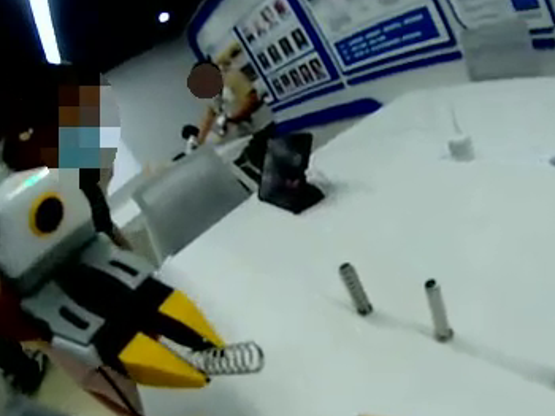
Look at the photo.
Prompt: Is it the spot at (344, 399) or the spot at (348, 91) that's farther from the camera? Use a full sentence.
Response: Checking the spot at (344, 399) against the spot at (348, 91), the farther from the camera turns out to be the spot at (348, 91).

Prompt: hey which is further back, the spot at (314, 10) or the spot at (192, 118)
Use a full sentence.
Response: Between the spot at (314, 10) and the spot at (192, 118), the one lying at greater depth is the spot at (192, 118).

Prompt: For this photo, is the spot at (126, 278) or the spot at (165, 64) closer to the camera? Use a full sentence.
Response: In the comparison between the spot at (126, 278) and the spot at (165, 64), the closer to the camera is the spot at (126, 278).

